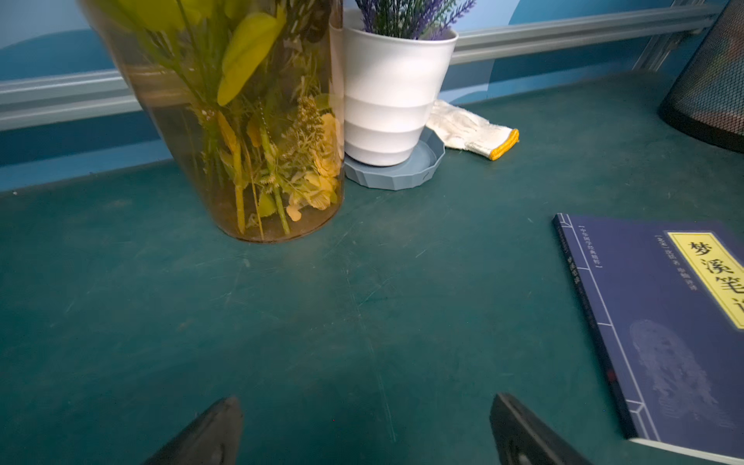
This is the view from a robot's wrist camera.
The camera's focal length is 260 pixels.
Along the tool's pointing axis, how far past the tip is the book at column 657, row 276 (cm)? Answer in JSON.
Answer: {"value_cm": 11.1}
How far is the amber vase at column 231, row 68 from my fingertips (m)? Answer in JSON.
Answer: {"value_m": 0.161}
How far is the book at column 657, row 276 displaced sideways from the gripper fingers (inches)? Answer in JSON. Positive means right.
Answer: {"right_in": 9.2}
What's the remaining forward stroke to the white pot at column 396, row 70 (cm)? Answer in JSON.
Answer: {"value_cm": 18.9}
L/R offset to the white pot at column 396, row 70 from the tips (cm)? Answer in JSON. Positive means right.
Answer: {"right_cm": 2.4}
